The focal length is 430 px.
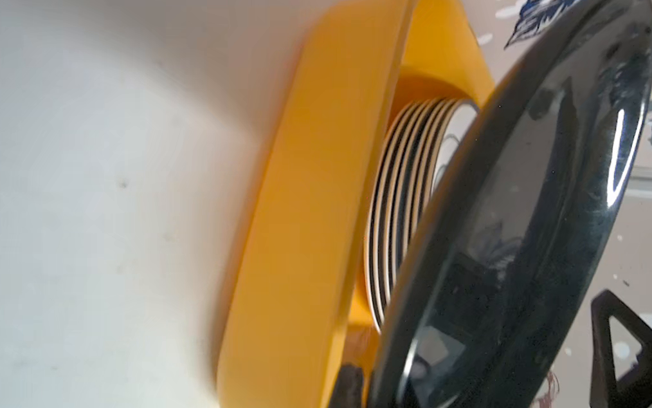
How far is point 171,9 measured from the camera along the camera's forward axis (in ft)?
0.556

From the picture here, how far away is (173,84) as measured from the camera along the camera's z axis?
17.6cm

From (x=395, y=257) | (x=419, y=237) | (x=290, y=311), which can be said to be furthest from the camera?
(x=395, y=257)

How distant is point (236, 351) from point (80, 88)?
0.377 ft

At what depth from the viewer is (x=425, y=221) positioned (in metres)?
0.077

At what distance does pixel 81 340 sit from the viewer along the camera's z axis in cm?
16.5

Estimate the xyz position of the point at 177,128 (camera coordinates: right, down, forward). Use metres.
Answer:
(-0.060, -0.030, 0.181)

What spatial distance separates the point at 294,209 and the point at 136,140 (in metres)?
0.067

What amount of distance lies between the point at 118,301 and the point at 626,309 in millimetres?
287

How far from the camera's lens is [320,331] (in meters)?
0.168

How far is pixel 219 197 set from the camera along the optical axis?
20.5 centimetres

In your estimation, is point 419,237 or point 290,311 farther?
point 290,311

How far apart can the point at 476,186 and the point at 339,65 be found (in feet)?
0.469

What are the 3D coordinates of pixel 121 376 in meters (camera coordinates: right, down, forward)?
(-0.074, 0.058, 0.180)

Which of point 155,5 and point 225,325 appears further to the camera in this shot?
point 225,325

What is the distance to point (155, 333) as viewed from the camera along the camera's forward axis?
18.9cm

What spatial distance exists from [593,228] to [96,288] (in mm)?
188

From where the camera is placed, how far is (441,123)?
28.2 cm

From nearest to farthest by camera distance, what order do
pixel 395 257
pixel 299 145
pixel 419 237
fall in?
pixel 419 237, pixel 299 145, pixel 395 257

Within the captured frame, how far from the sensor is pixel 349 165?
0.178 m

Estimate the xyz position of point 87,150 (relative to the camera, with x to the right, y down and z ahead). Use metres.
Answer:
(-0.080, -0.018, 0.155)

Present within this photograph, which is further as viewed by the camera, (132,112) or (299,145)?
(299,145)

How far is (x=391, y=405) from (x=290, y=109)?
6.26 inches
